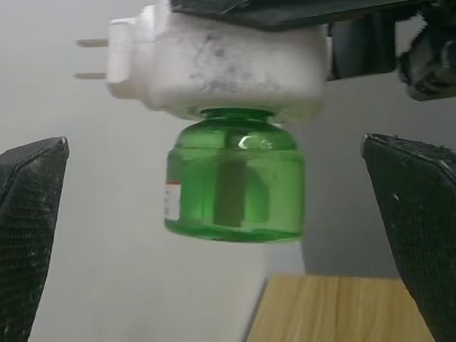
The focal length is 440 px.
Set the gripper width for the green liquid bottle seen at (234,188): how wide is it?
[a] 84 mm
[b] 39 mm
b
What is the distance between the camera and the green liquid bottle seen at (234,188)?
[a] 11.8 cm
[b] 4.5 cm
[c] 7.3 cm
a
